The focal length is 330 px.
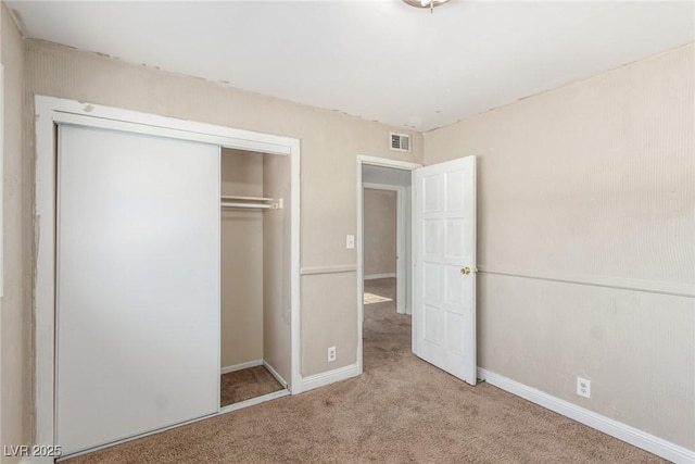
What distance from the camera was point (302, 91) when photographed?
2.53 m

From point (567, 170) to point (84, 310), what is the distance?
3330 mm

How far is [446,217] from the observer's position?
10.2 feet

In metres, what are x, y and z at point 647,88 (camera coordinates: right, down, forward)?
(1.83, -0.87, 2.02)

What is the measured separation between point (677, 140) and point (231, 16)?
256cm

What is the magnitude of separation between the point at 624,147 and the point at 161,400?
3463 mm

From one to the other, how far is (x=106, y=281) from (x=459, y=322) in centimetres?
272

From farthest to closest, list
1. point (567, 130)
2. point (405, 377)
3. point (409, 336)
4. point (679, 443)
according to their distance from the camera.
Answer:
point (409, 336) > point (405, 377) > point (567, 130) > point (679, 443)

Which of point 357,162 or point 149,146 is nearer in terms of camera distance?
point 149,146

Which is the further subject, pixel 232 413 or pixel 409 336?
pixel 409 336

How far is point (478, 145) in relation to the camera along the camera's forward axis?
3029 mm

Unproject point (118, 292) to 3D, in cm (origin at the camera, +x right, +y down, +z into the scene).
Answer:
(-144, 38, 209)

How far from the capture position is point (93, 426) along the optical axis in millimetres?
2025

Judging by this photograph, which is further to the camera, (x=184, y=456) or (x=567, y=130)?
(x=567, y=130)

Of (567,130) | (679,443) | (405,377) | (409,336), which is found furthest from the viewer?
(409,336)

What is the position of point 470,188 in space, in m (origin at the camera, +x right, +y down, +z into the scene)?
(1.06, -0.37, 2.85)

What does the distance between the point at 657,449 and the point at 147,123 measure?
371 centimetres

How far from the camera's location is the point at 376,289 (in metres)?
7.58

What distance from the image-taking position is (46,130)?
6.08ft

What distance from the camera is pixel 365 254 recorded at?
887 cm

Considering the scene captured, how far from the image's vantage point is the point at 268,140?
2604 millimetres

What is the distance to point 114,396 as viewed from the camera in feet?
6.84

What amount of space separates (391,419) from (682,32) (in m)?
2.86
